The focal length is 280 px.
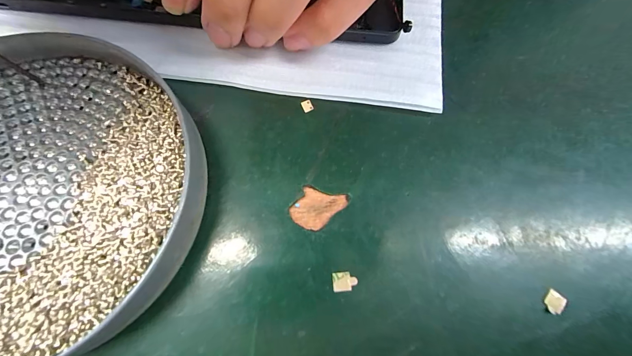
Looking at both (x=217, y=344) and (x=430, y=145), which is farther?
(x=430, y=145)

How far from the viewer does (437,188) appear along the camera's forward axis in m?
0.11

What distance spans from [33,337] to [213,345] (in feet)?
0.17

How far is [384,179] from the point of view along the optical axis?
111 millimetres

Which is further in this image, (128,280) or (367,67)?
(367,67)

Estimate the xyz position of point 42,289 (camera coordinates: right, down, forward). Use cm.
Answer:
(-8.5, 3.4, 8.8)

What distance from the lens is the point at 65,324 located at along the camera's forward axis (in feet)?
0.28

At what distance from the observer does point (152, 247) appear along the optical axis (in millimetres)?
90

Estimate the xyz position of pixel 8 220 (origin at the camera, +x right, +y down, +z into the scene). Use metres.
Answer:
(-0.104, 0.014, 0.096)

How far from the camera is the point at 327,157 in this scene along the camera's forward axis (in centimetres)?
11.2

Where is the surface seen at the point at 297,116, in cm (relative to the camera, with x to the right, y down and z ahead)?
(-0.7, -2.6, 11.9)

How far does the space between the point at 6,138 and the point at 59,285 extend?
6.2 centimetres

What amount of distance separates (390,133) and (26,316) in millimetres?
136

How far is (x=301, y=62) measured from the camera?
0.12m

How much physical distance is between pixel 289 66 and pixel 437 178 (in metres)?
0.08

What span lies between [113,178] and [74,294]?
0.04 m

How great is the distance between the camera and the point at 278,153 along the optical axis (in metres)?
0.11

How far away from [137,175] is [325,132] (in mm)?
70

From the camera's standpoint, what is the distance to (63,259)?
91 mm

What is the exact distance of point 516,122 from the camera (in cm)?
12.0

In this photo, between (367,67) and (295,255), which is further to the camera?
(367,67)
